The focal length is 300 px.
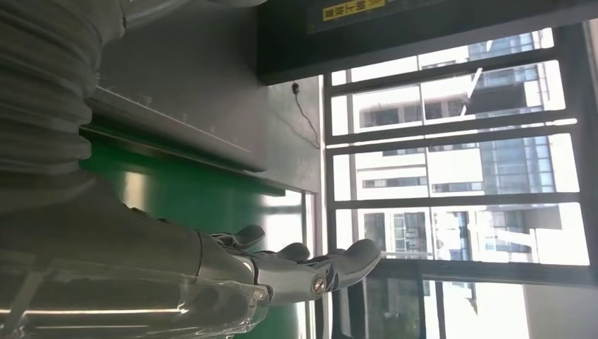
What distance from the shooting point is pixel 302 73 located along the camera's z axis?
1.569 feet

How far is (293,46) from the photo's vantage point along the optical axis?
1.551 ft

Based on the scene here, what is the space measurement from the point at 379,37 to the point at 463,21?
0.104 m

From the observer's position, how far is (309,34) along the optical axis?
463mm

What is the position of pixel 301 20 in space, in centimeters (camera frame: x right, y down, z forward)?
(0.5, -23.7, 47.0)

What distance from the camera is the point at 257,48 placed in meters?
0.497

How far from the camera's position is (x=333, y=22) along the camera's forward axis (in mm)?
449

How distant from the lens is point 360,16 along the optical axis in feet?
1.421

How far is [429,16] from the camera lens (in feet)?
1.303

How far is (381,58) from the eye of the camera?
1.428ft

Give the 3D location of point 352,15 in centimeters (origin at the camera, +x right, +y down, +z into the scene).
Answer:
(7.9, -22.8, 43.8)

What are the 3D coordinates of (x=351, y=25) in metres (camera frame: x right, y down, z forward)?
(0.078, -0.214, 0.438)

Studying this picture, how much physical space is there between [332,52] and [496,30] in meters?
0.210

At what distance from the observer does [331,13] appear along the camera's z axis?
451 millimetres
